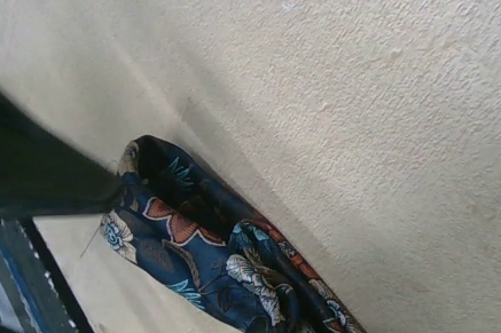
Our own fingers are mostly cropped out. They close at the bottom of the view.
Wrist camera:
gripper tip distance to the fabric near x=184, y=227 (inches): 1.6
